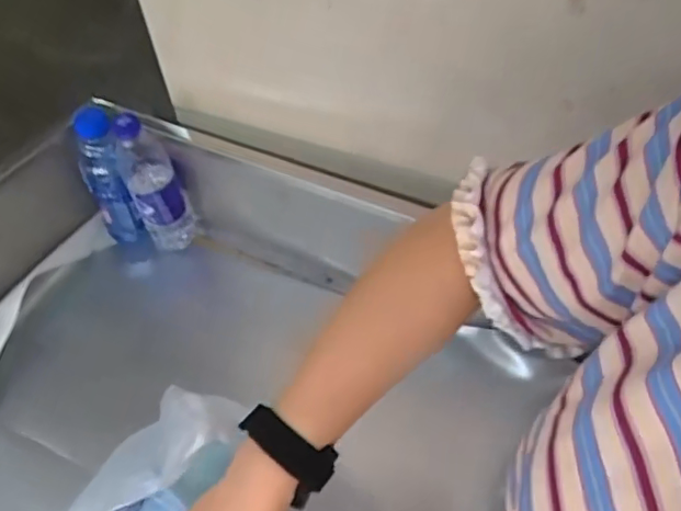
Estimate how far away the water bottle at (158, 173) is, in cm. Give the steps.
Edges: (120, 113), (183, 249)
Physical span ≈ 19.9 cm
Span in the image = sqrt((183 - 120)^2 + (249 - 113)^2) = 150 px
Focal length ≈ 610 px
Distance from the camera = focal length * physical span / span in the image = 610 * 19.9 / 150 = 80.9 cm
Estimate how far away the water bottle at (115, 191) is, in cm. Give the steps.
Edges: (86, 104), (133, 260)
Physical span ≈ 21.8 cm
Span in the image = sqrt((133 - 86)^2 + (260 - 104)^2) = 163 px
Distance from the camera = focal length * physical span / span in the image = 610 * 21.8 / 163 = 81.6 cm
